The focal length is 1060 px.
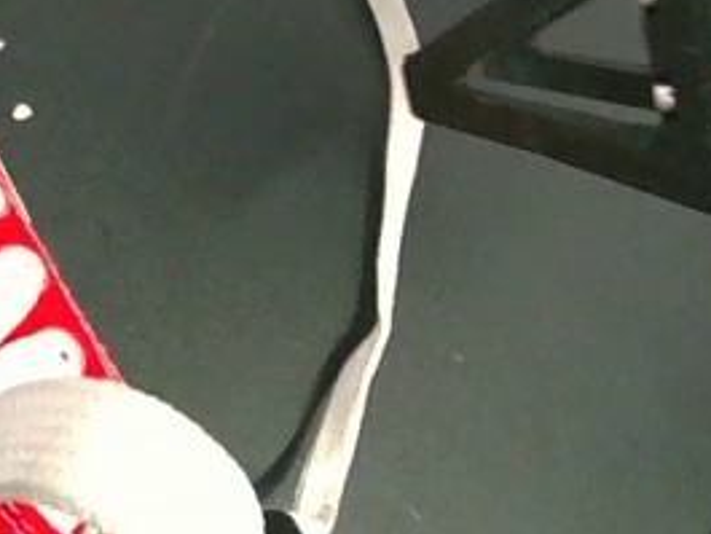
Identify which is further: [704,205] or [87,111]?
[87,111]

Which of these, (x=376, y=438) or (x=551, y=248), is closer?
(x=376, y=438)

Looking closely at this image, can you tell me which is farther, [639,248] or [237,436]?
[639,248]

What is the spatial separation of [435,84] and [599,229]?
0.132 meters

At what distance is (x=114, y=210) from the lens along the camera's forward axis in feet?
0.801

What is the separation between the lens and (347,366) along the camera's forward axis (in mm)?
275

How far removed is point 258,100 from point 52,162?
6.7 centimetres

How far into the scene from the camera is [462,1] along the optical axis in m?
0.350

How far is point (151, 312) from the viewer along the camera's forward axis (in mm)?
243

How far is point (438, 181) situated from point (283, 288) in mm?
71

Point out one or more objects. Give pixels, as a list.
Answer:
- flat white lace strand (79,462)

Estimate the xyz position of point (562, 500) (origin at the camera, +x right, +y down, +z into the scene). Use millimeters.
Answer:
(57, 65, 312)

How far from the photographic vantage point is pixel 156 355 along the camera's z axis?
0.790 feet

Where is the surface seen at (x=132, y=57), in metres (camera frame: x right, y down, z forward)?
(-0.056, -0.053, 0.260)

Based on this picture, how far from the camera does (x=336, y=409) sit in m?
0.268

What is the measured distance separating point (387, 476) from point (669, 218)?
16.7 cm

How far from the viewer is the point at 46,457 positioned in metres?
0.085

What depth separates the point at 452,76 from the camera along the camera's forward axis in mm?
242
